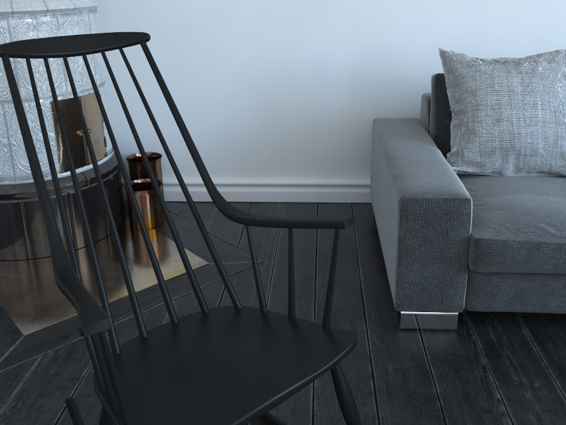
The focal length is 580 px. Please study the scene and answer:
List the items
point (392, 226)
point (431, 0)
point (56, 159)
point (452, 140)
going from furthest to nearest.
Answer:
1. point (431, 0)
2. point (56, 159)
3. point (452, 140)
4. point (392, 226)

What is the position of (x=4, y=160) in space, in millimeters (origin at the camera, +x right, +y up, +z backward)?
(-1131, 211, -2332)

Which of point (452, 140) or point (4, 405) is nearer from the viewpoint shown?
point (4, 405)

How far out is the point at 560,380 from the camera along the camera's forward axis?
1738 mm

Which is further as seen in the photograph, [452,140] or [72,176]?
[452,140]

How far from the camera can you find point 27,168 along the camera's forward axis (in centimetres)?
236

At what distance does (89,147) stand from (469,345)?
1310 mm

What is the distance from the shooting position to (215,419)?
1062mm

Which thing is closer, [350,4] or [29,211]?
[29,211]

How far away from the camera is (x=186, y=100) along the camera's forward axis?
9.42 feet

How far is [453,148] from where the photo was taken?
224 cm

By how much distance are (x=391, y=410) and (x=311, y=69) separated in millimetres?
1685

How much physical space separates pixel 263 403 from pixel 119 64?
7.19 ft

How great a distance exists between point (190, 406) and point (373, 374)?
0.80m

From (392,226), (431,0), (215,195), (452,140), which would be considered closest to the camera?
(215,195)

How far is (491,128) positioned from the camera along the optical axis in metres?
2.13

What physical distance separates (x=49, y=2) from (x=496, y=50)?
1987 millimetres

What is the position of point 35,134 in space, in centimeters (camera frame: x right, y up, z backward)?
(-101, 32, -233)

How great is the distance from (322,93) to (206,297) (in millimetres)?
1199

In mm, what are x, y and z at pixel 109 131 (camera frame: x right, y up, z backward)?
(-435, 204, -1432)

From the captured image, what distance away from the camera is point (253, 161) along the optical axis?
9.77 feet

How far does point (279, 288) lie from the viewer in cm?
224

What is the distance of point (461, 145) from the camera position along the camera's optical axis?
2.20m
